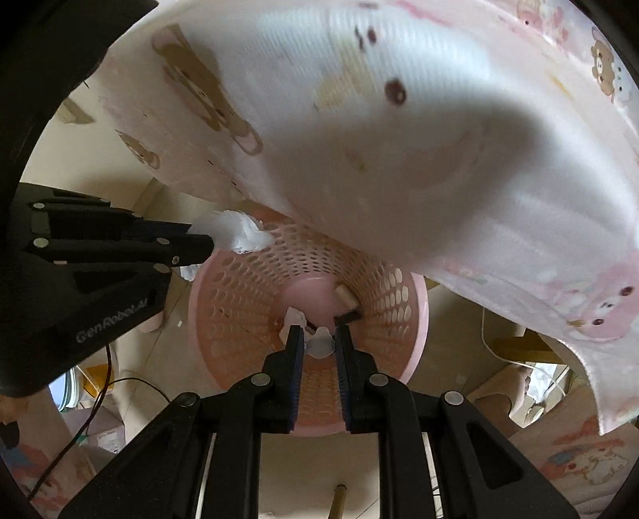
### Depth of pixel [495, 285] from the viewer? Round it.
4 in

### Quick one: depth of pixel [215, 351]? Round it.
10 in

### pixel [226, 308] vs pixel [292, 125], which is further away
pixel [226, 308]

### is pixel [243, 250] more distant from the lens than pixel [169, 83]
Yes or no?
yes

